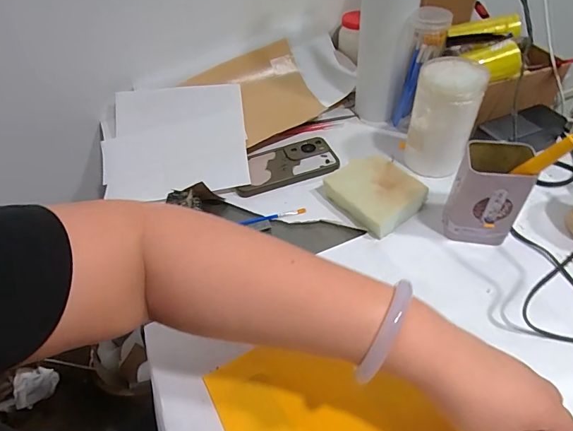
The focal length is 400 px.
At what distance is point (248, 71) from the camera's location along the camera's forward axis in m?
0.73

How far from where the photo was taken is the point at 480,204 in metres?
0.46

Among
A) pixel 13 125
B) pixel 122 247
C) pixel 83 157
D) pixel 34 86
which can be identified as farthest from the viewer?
pixel 83 157

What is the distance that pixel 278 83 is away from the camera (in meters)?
0.70

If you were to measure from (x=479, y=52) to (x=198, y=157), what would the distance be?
1.523 feet

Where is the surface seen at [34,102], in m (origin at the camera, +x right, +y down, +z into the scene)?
(-0.332, -0.149, 0.520)

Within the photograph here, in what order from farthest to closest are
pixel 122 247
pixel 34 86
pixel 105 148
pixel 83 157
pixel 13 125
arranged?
pixel 83 157, pixel 105 148, pixel 13 125, pixel 34 86, pixel 122 247

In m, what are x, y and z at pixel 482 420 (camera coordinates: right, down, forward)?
(0.136, 0.142, 0.276)

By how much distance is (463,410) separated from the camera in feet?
0.91

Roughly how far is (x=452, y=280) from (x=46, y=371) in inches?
29.53

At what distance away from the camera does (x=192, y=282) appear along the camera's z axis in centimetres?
27.9

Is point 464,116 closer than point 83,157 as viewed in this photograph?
Yes

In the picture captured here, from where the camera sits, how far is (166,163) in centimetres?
68.7

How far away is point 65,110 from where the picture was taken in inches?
23.05

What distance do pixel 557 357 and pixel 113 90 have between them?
0.75 meters

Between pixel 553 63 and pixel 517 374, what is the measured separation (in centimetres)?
49.5

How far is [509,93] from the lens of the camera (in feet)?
1.93

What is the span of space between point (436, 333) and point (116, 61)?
572 millimetres

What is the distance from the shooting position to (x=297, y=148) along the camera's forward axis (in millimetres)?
629

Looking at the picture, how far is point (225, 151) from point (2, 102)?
1.037 feet

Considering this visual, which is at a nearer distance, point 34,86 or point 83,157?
point 34,86

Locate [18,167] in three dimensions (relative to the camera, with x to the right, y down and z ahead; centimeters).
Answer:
(-42.9, -7.8, 63.4)

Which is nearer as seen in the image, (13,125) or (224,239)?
(224,239)
